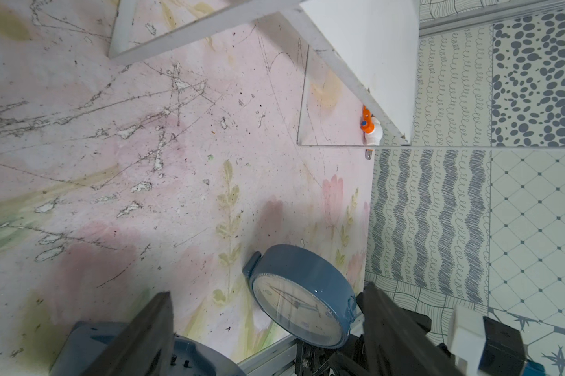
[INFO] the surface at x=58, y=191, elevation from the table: 0 mm
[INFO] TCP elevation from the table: 170 mm
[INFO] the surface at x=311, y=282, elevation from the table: 98 mm
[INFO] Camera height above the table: 227 mm
